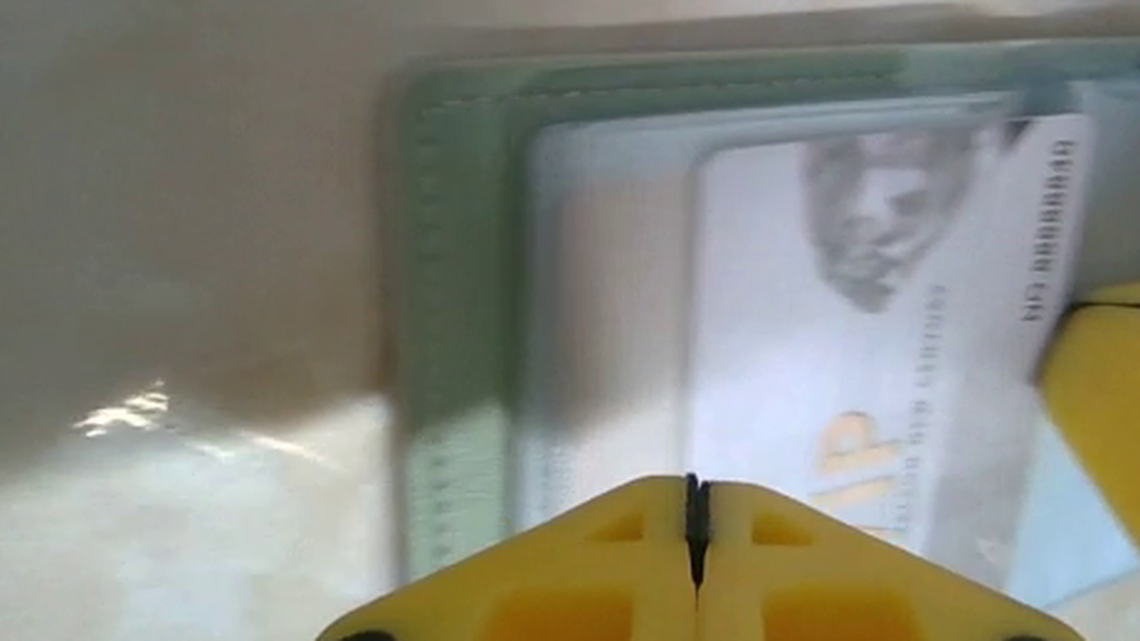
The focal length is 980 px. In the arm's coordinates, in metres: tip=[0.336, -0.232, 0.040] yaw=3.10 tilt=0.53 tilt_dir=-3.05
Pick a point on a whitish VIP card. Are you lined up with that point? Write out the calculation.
Whitish VIP card: at (882, 287)
Where the gripper would land: (601, 409)
Offset right in the picture: about 0.038 m
Offset up in the picture: about 0.008 m
Picture right, in the arm's axes = (cos(yaw), sin(yaw)) = (cos(3.10), sin(3.10)) = (-0.999, 0.042)
Picture up, in the arm's axes = (-sin(yaw), cos(yaw)) = (-0.042, -0.999)
Move = offset right * picture right + offset up * picture up = 0.038 * (-0.999, 0.042) + 0.008 * (-0.042, -0.999) = (-0.038, -0.006) m
New position = tip + move = (0.336, -0.232) + (-0.038, -0.006) = (0.298, -0.238) m
Distance to move = sqrt((-0.038)^2 + (-0.006)^2) = 0.038 m
Lined up (within 0.02 m)? 0.038 >= 0.02, so no
